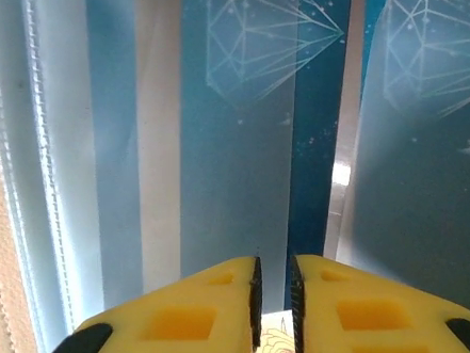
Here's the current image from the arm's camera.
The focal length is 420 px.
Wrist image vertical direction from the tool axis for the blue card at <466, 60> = up
